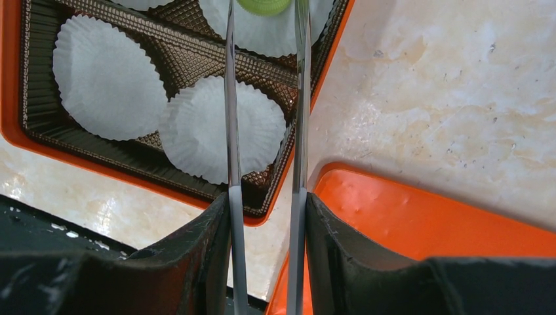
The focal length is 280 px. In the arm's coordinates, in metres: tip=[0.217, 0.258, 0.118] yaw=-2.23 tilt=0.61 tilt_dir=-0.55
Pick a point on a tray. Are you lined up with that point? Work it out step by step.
Tray: pixel (170, 31)
Where the gripper would land if lowered straight down: (278, 163)
Gap right in the image ≈ -0.072 m
Gap up in the image ≈ 0.092 m
Image right, in the arm's axes = (cos(yaw), sin(yaw)) = (cos(-2.23), sin(-2.23)) = (-0.612, -0.790)
Image up, in the arm's axes = (-sin(yaw), cos(yaw)) = (0.790, -0.612)
Move = gap right * image right + gap up * image up = -0.072 * (-0.612, -0.790) + 0.092 * (0.790, -0.612) = (0.117, 0.001) m
New position = tip + move = (0.217, 0.258) + (0.117, 0.001) = (0.334, 0.259) m
Length of the move = sqrt(0.117^2 + 0.001^2) = 0.117 m
Lined up (within 0.02 m)? 0.117 >= 0.02, so no
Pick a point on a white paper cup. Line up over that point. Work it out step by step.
White paper cup: pixel (191, 129)
Where the gripper would land if lowered straight down: (278, 163)
Gap right in the image ≈ -0.074 m
Gap up in the image ≈ 0.021 m
Image right, in the arm's axes = (cos(yaw), sin(yaw)) = (cos(-2.23), sin(-2.23)) = (-0.612, -0.790)
Image up, in the arm's axes = (-sin(yaw), cos(yaw)) = (0.790, -0.612)
Move = gap right * image right + gap up * image up = -0.074 * (-0.612, -0.790) + 0.021 * (0.790, -0.612) = (0.062, 0.046) m
New position = tip + move = (0.217, 0.258) + (0.062, 0.046) = (0.279, 0.304) m
Length of the move = sqrt(0.062^2 + 0.046^2) = 0.077 m
Lined up before the move (within 0.02 m)? 0.077 >= 0.02, so no
